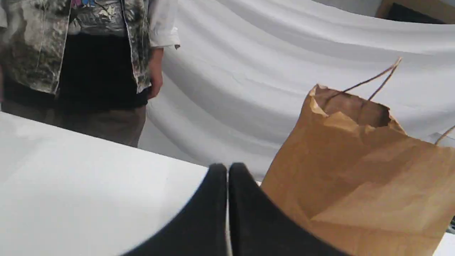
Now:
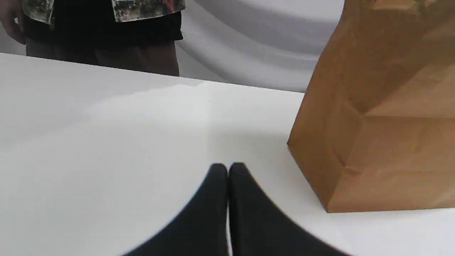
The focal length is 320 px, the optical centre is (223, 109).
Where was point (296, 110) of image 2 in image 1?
hidden
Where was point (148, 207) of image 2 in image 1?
out of view
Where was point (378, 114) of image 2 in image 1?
[323, 220]
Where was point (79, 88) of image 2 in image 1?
[35, 149]
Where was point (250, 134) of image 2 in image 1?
hidden
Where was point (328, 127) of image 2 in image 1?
hidden
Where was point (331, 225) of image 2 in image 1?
out of view
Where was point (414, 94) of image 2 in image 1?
[354, 206]
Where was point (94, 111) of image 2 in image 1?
[46, 176]
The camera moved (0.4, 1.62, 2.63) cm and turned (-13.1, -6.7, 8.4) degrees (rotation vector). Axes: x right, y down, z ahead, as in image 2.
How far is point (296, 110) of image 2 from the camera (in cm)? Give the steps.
Same point in image 1: hidden, so can't triangulate
Estimated depth: about 63.8 cm
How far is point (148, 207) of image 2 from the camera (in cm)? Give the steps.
Same point in image 1: out of view, so can't triangulate
Estimated depth: about 36.6 cm
